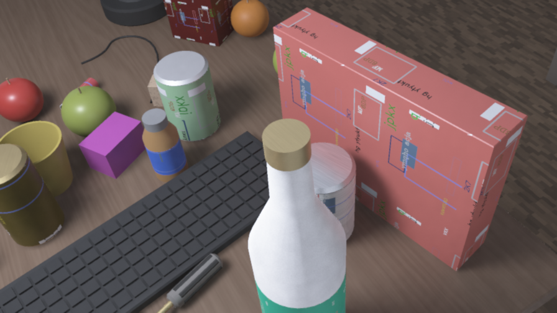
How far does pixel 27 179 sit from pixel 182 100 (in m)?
0.213

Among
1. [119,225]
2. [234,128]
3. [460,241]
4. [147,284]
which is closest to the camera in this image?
[460,241]

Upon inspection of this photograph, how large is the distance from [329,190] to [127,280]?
25.0 centimetres

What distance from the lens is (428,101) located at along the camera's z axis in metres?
0.492

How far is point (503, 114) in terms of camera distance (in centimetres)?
47.2

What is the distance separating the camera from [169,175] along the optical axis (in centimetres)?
70.6

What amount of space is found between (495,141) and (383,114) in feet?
0.386

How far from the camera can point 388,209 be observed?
626mm

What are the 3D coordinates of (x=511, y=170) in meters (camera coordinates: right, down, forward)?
(0.667, 0.040, 1.528)

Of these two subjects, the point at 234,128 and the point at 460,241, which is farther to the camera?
the point at 234,128

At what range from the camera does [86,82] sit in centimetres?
85.0

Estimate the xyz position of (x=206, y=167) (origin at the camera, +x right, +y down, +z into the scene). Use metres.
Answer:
(-0.096, 0.015, 0.706)

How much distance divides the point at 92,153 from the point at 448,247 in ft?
1.516

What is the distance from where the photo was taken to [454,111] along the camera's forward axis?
480 millimetres

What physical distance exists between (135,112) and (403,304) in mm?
489

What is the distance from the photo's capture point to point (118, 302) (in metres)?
0.580

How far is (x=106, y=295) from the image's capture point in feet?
1.936

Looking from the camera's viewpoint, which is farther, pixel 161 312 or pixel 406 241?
pixel 406 241

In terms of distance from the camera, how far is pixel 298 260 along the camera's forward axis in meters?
0.379

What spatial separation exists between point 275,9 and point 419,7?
0.588 m

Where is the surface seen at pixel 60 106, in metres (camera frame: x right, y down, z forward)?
(-0.335, -0.077, 0.821)

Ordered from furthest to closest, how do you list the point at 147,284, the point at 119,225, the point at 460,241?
the point at 119,225
the point at 147,284
the point at 460,241
